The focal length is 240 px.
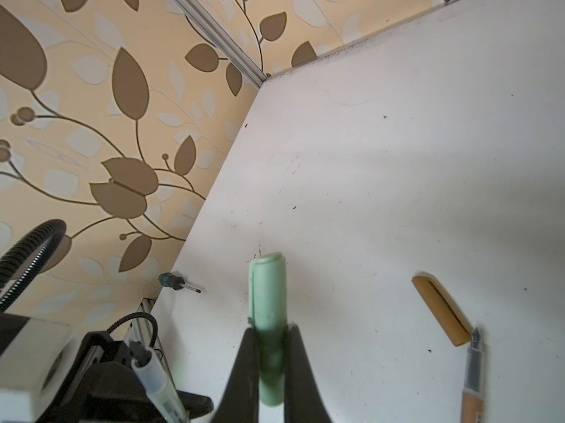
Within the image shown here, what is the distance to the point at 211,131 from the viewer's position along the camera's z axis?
2.364ft

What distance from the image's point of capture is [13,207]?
480 mm

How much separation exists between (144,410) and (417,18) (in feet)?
1.974

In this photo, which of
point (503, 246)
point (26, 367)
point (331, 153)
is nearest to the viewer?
point (26, 367)

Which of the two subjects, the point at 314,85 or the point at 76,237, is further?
the point at 76,237

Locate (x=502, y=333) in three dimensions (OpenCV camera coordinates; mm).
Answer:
(169, 88, 194)

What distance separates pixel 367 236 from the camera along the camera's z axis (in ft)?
0.979

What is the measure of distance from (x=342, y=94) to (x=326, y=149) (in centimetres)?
11.2

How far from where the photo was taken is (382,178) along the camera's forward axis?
316 millimetres

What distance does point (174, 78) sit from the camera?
24.77 inches

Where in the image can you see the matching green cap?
(267,289)

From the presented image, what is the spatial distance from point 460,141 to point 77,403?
39.4cm

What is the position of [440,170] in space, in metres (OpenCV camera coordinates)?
(0.174, -0.043, 0.272)

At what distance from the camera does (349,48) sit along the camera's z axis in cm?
47.7

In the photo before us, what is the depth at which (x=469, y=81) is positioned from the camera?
289 millimetres

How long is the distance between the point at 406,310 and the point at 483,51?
11.79 inches

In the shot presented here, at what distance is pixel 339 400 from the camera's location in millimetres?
250

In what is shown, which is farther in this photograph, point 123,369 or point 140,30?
point 140,30
